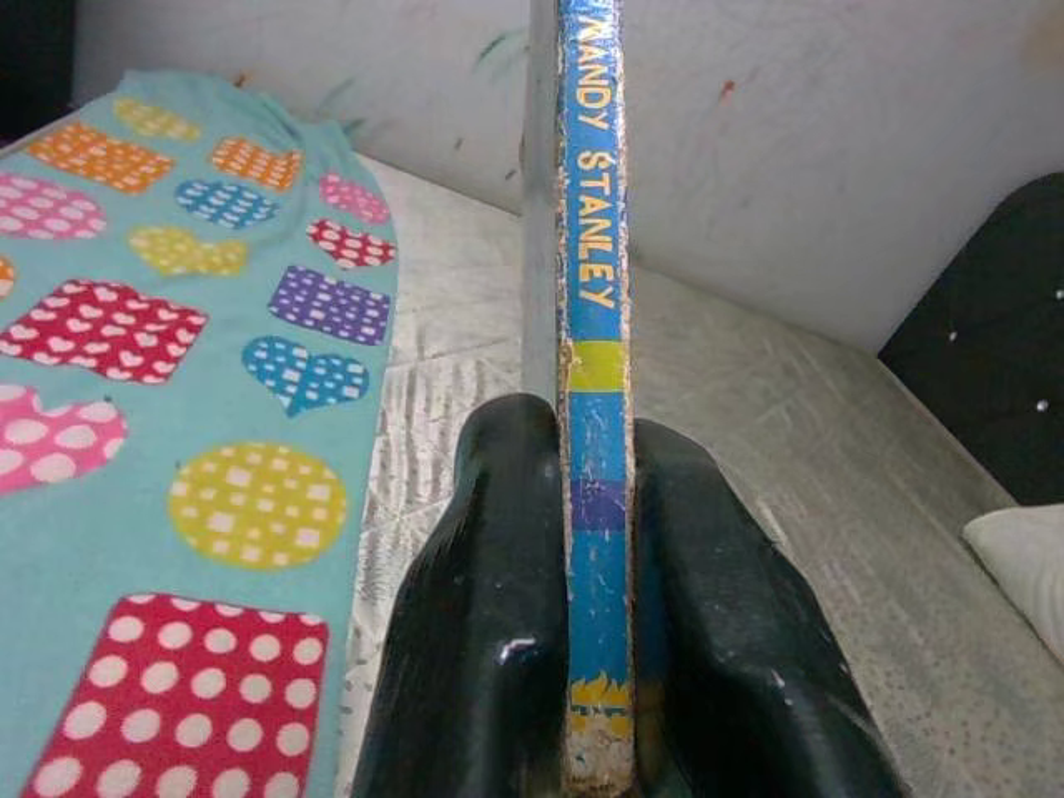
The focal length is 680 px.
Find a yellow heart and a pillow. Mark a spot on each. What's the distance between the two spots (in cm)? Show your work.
Yellow heart: at (172, 250), depth: about 74.7 cm
Pillow: at (1018, 544), depth: about 95.3 cm
Gap across the image: about 114.3 cm
Depth gap = 95.3 - 74.7 = 20.6 cm
Straight-line distance = sqrt(gap across the image^2 + depth gap^2) = sqrt(114.3^2 + 20.6^2) = 116.1 cm
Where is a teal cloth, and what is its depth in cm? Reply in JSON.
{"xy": [87, 541], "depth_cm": 44.5}
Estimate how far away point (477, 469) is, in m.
0.076
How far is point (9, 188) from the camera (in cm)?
70.6
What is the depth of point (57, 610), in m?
0.402
